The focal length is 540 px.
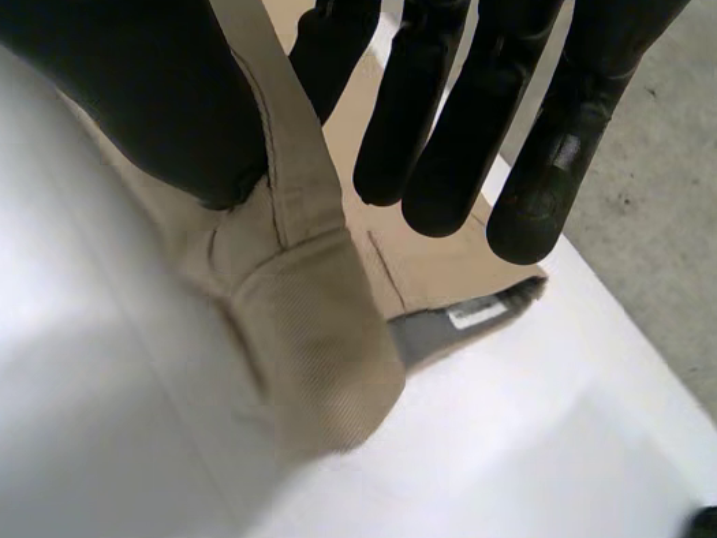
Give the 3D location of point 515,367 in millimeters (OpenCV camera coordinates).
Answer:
(110, 69, 378)

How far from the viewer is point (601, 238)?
2.025 ft

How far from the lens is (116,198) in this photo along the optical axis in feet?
0.809

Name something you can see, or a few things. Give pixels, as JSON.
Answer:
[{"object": "cloth", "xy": [309, 336]}]

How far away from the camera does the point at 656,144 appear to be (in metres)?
0.567

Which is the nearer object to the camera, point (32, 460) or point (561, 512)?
point (32, 460)

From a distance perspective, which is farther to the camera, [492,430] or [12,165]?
[492,430]

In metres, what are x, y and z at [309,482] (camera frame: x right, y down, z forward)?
(-0.020, 0.088, 0.225)

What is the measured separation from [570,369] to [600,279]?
9.24 inches

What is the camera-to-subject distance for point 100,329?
0.206m

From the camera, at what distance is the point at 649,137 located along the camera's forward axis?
0.570m

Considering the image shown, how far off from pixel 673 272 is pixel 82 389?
58.8cm

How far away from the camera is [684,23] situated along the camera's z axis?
0.532 m

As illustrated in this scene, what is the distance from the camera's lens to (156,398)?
20.4 cm

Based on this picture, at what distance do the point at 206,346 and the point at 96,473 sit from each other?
0.221 feet

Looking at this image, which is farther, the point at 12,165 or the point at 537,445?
the point at 537,445

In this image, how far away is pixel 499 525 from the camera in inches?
10.95

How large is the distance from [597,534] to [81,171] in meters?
0.347
